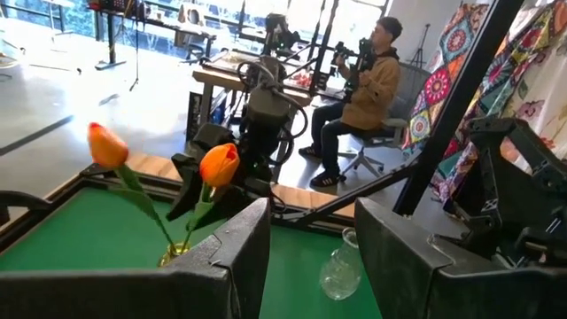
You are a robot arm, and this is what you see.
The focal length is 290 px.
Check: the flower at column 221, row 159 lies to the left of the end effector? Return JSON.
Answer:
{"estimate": true}
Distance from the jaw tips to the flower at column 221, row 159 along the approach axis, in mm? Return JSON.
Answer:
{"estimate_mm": 160}
